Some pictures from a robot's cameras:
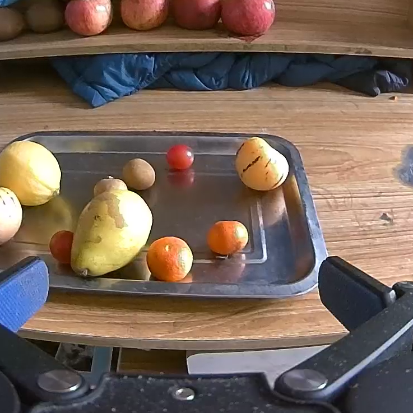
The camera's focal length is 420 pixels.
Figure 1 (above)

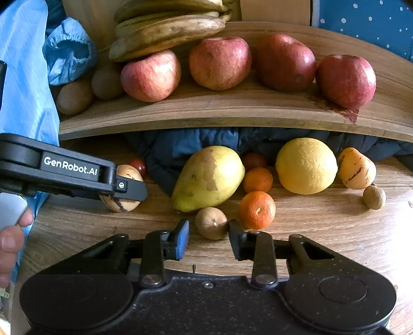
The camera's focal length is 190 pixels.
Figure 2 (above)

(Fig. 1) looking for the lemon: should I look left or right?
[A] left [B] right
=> A
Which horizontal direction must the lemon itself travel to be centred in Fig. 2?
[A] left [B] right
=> A
